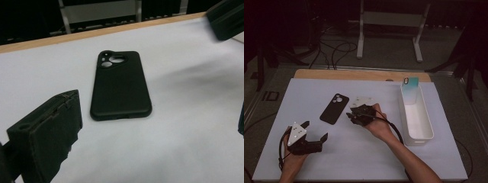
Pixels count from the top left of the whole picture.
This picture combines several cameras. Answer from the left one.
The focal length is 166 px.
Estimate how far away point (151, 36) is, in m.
0.409
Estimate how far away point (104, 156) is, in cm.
16.8
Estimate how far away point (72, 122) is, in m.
0.081
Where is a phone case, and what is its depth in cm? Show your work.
Pixel: (120, 85)
Opposite edges: (94, 86), (146, 82)
Apparent size = √((146 - 94)² + (86 - 82)²) = 52 px
True size ≈ 7.6 cm
Distance from the camera = focal length × true size / apparent size = 166 × 7.6 / 52 = 24.3 cm
